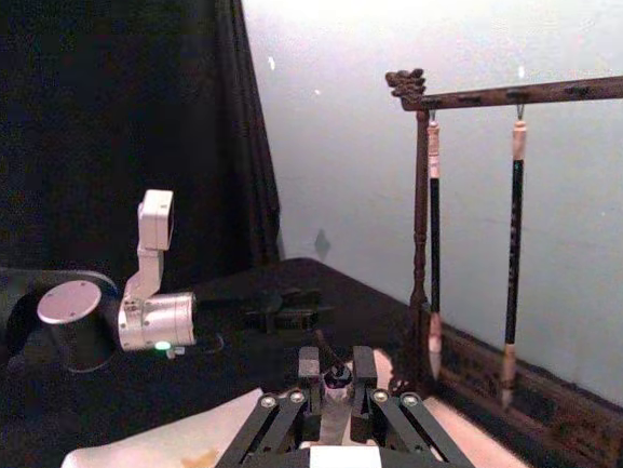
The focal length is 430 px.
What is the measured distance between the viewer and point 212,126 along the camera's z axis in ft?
3.378

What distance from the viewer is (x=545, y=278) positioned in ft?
1.664

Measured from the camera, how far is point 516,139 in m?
0.311

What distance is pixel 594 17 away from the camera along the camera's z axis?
39.8 centimetres

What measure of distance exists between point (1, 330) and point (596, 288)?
2.039ft

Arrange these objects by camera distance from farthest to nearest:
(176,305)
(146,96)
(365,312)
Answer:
(146,96)
(365,312)
(176,305)

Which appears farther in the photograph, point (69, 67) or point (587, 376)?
point (69, 67)

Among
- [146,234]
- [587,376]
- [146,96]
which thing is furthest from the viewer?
[146,96]

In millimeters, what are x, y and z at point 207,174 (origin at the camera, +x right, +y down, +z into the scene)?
(-255, -146, 1046)

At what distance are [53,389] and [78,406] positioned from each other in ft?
0.245

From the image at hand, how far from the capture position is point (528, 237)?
514mm

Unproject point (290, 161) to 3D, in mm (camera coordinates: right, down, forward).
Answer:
(-48, -169, 993)

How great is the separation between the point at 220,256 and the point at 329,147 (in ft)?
1.446

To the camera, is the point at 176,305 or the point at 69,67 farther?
the point at 69,67

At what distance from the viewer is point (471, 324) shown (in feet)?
2.056

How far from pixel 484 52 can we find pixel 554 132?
0.431 ft

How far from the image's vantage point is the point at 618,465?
313 mm

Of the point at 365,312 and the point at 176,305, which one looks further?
the point at 365,312

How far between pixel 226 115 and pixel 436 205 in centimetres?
77.3

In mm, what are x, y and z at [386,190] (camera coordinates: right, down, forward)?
(127, -74, 725)

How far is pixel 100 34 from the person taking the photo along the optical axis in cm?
87.5

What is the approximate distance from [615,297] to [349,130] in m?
0.487

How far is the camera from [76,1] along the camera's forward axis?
2.769 feet
